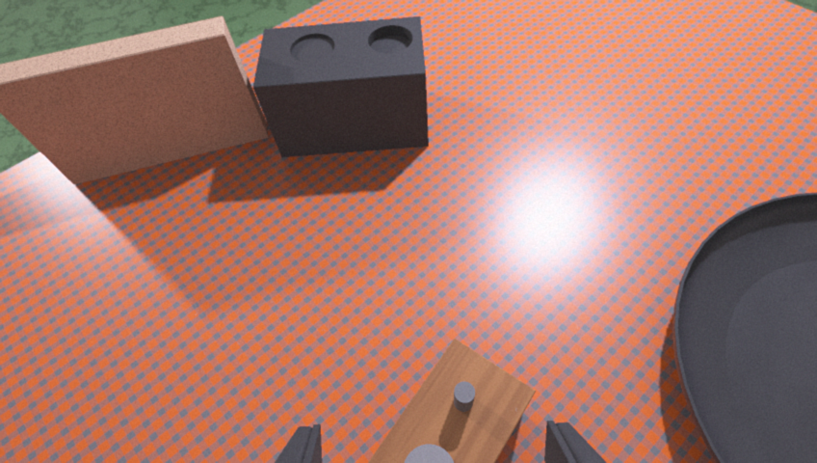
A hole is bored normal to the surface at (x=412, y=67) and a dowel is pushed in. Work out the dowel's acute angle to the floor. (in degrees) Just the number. 90
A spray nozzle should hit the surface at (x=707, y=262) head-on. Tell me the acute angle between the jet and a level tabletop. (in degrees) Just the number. 56
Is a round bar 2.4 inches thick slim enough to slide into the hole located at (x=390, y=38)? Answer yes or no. no
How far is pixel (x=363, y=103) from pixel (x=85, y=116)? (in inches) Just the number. 7.5
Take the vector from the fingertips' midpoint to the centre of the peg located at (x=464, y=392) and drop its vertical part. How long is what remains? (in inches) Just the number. 1.2
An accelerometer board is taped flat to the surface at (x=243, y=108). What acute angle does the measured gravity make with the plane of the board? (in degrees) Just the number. 0
